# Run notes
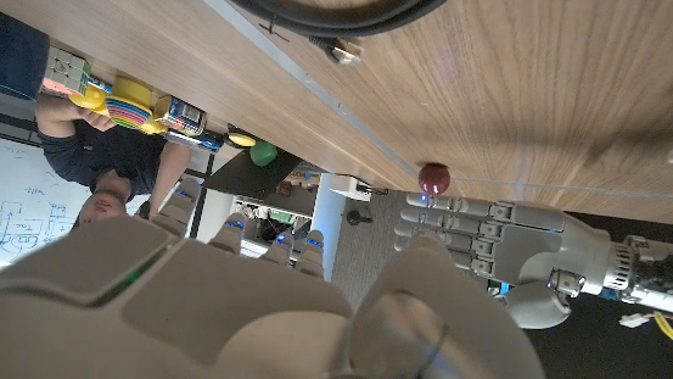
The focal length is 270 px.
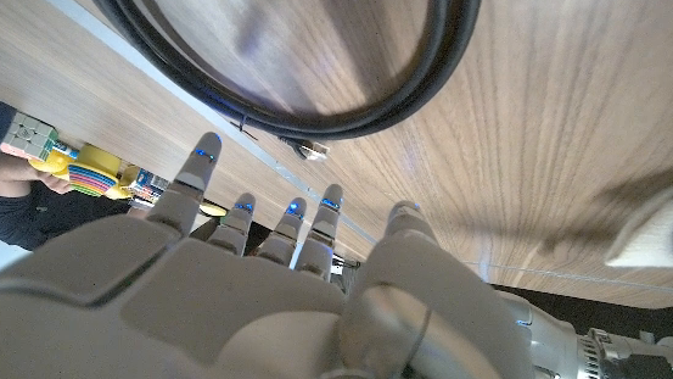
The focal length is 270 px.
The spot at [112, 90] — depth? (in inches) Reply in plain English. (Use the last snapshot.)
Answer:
The spot at [112, 90] appears at a camera distance of 8.4 inches.
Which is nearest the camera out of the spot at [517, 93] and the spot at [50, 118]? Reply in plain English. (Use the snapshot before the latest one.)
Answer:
Checking the spot at [517, 93] against the spot at [50, 118], the one with less depth is the spot at [517, 93].
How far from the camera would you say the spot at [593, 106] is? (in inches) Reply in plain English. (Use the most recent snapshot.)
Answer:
Relative to the camera, the spot at [593, 106] sits at a depth of 5.7 inches.
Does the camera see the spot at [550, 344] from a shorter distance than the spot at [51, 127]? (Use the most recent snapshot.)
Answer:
Yes
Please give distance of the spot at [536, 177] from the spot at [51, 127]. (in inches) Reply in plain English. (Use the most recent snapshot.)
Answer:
Straight-line distance, the spot at [536, 177] to the spot at [51, 127]: 27.7 inches.
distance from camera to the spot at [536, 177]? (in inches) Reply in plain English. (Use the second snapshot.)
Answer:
The distance from the camera to the spot at [536, 177] is 8.4 inches.
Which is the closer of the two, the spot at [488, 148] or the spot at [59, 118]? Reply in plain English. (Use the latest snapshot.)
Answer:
In the depth comparison of the spot at [488, 148] and the spot at [59, 118], the closer one is the spot at [488, 148].
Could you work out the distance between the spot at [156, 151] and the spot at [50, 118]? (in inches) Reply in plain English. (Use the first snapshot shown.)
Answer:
Taking depth into account, the spot at [156, 151] and the spot at [50, 118] are 13.4 inches apart.
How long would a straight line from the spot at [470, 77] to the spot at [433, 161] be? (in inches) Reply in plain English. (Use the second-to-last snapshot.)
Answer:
The distance from the spot at [470, 77] to the spot at [433, 161] is 10.5 inches.
